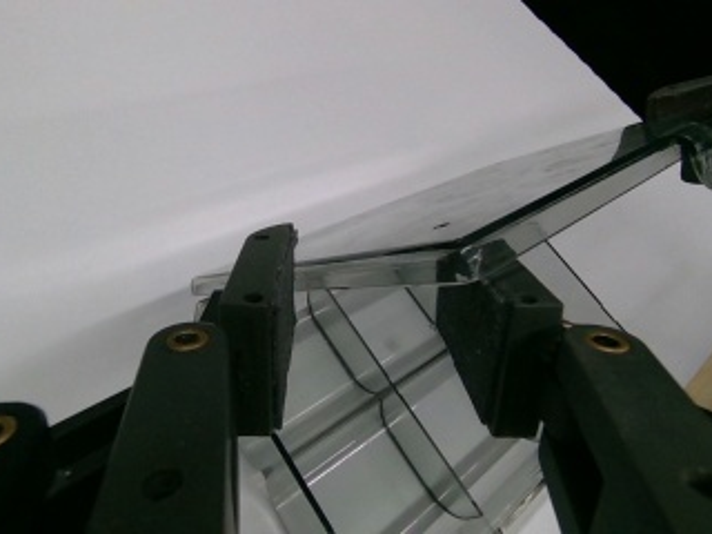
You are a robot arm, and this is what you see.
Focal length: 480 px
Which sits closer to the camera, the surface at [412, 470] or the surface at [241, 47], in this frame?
The surface at [412, 470]
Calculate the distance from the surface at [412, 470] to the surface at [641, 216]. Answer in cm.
31 centimeters
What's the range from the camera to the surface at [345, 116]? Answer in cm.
33 centimeters
